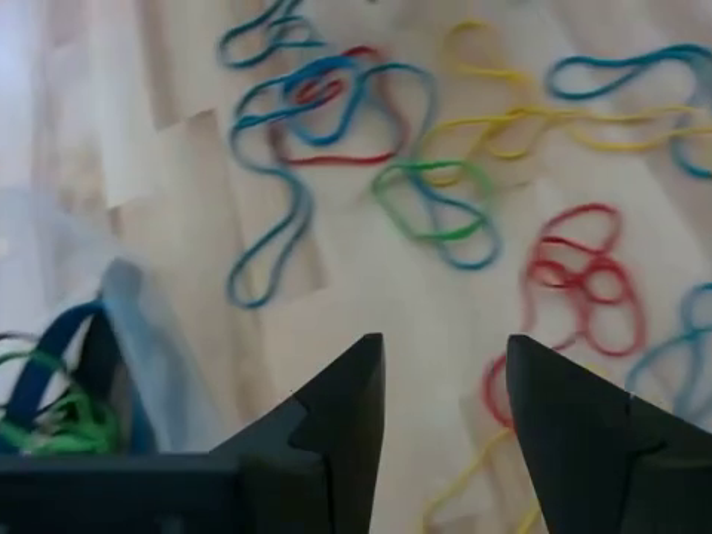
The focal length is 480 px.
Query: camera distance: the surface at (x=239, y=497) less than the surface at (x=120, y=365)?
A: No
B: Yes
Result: B
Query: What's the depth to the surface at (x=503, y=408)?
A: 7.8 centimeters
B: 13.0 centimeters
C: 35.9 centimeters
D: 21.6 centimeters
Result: D
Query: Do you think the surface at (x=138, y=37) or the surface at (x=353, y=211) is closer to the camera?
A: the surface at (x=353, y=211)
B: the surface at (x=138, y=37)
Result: A
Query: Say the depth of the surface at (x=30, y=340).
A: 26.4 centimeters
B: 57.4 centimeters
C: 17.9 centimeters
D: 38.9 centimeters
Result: A
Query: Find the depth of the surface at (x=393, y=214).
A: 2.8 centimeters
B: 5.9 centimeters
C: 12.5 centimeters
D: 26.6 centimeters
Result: D
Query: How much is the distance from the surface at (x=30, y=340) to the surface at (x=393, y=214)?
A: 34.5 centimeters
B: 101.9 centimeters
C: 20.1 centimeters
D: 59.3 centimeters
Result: C
